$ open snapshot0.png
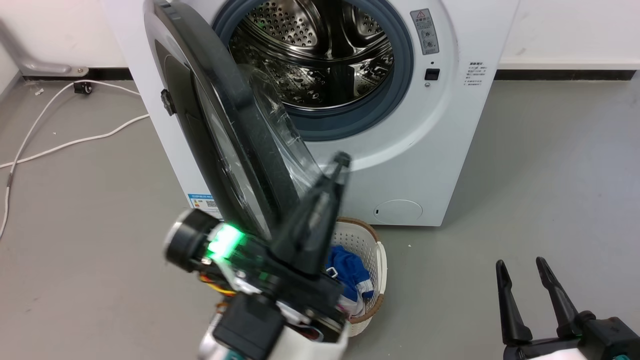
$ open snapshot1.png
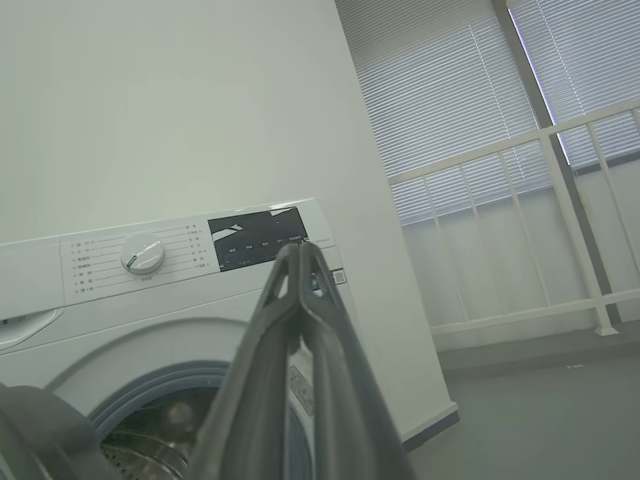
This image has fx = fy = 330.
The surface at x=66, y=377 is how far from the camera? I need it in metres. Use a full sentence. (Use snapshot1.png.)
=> The distance between the lens and the surface at x=66, y=377 is 0.39m.
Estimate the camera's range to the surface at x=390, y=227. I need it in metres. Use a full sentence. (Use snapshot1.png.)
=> Looking through the camera, the surface at x=390, y=227 is about 1.32m away.
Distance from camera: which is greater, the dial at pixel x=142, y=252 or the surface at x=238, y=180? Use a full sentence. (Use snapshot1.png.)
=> Looking at the dial at pixel x=142, y=252 and the surface at x=238, y=180, the one further back is the surface at x=238, y=180.
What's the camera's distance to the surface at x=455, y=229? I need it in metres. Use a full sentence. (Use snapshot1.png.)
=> Along the camera's viewing axis, the surface at x=455, y=229 is 1.90m out.
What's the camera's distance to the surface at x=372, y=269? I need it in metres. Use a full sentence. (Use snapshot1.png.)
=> The surface at x=372, y=269 sits 1.25m from the camera.
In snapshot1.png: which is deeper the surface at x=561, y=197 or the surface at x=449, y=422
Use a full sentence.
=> In terms of distance to the camera, between the surface at x=561, y=197 and the surface at x=449, y=422 the larger belongs to the surface at x=561, y=197.
